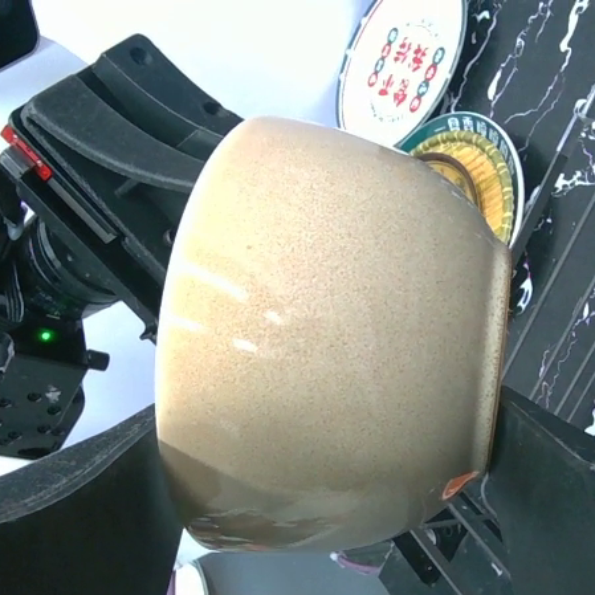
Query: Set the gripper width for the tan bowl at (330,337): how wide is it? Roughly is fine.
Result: 65 millimeters
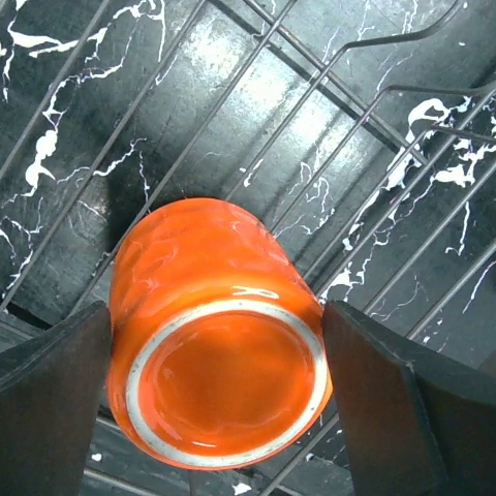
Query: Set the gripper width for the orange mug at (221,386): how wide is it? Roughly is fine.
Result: 67 millimeters
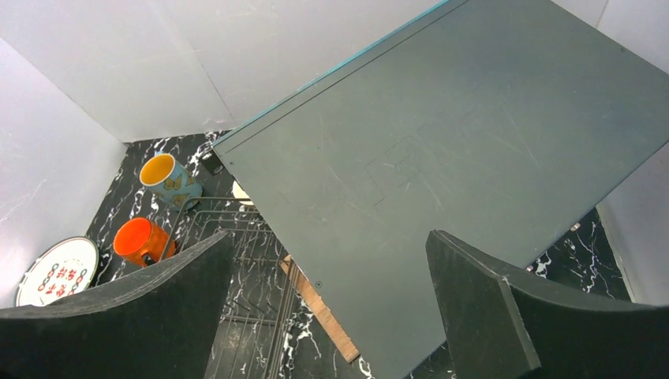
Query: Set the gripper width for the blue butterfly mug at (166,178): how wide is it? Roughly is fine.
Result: 82 millimeters
